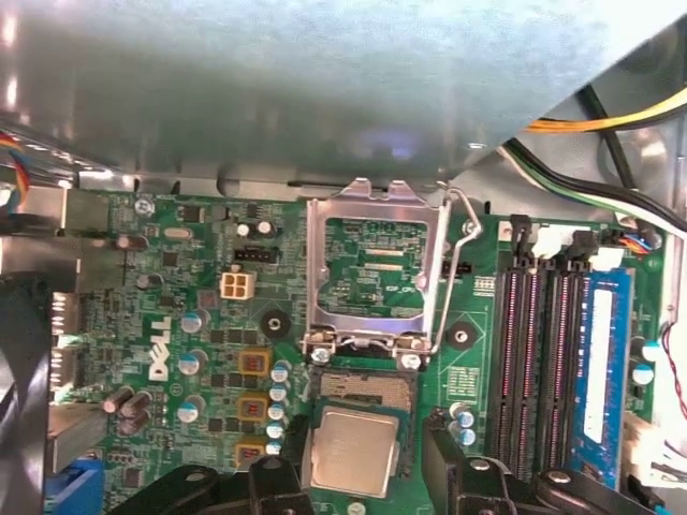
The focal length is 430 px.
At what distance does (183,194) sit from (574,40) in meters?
0.152

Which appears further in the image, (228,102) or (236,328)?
(236,328)

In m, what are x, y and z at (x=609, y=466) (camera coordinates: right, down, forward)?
(0.090, 0.068, 0.141)

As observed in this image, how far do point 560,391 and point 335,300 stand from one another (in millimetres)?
95

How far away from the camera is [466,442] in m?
0.165

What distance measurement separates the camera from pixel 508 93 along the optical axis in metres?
0.069

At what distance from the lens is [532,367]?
0.549 feet

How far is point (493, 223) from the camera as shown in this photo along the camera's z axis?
0.169 m

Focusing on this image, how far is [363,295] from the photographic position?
0.169 meters

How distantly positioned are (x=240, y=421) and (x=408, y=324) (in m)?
0.079

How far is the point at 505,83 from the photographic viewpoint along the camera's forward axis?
0.065 meters

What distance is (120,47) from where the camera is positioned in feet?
0.207

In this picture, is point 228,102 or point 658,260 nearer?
point 228,102

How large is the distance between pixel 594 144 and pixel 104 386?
227 mm

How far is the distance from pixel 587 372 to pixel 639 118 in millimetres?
90

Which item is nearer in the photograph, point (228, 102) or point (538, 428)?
point (228, 102)

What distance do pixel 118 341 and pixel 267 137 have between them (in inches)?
4.58

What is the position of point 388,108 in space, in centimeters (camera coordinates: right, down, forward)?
(0.9, -2.9, 8.1)

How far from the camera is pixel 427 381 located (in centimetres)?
17.1

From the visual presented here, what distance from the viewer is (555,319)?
0.539 ft

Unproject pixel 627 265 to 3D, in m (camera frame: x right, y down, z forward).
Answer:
(0.115, 0.001, 0.169)
